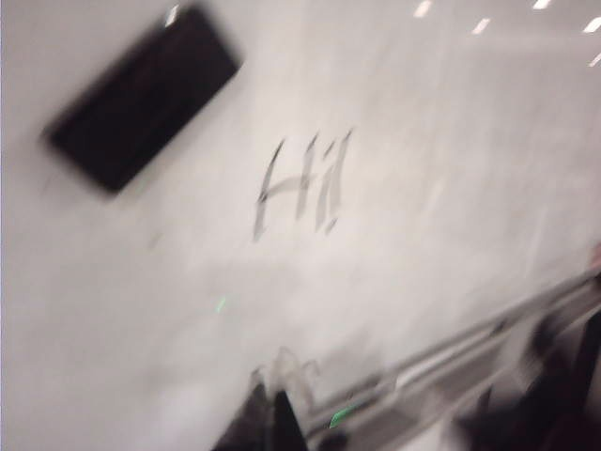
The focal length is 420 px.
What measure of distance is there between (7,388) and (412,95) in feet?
1.38

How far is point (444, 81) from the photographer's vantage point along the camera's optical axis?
1.517 ft

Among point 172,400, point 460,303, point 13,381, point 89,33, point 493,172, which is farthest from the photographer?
point 460,303

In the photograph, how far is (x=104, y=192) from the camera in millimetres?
258

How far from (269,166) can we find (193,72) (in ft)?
0.35

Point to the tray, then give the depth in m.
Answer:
[450, 363], 0.664 m

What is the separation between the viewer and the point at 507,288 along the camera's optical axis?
0.73m

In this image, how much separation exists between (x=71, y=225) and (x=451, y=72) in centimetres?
39.8

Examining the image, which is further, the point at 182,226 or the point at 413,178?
the point at 413,178

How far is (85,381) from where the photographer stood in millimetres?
312

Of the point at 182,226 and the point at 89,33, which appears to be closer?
the point at 89,33

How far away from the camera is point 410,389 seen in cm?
59.7

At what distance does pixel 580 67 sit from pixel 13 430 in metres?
0.81

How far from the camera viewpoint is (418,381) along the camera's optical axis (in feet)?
2.01

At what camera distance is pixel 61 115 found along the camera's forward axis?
25.3 cm

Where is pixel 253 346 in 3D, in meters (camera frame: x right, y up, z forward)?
(-0.052, -0.113, 0.404)

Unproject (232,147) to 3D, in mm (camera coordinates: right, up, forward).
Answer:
(-59, 61, 330)

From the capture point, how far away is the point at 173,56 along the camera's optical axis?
25.8cm

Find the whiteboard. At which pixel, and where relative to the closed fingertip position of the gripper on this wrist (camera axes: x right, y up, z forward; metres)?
(423, 188), offset (0.144, 0.083, 0.404)
